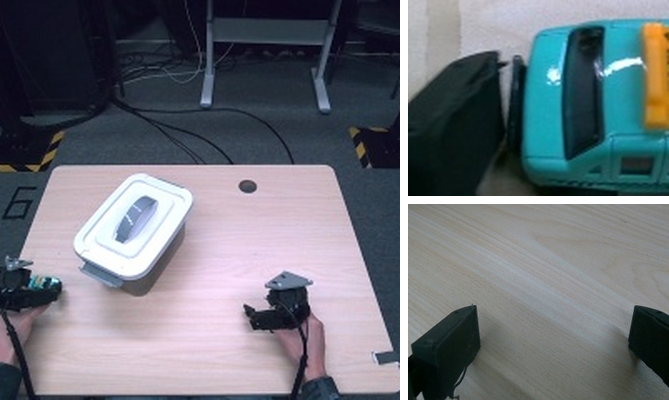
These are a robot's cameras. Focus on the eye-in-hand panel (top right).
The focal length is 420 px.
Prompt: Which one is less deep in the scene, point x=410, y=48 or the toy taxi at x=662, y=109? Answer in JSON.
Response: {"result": "toy taxi at x=662, y=109"}

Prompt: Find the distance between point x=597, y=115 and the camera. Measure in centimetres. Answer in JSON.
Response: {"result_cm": 7.7}

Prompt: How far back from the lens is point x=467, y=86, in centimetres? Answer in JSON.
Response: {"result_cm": 8.0}

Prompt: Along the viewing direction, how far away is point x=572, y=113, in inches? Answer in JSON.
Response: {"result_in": 3.1}

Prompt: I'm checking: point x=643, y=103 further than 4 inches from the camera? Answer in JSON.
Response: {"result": false}

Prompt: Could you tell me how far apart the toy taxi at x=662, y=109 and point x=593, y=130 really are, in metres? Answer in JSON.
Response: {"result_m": 0.014}

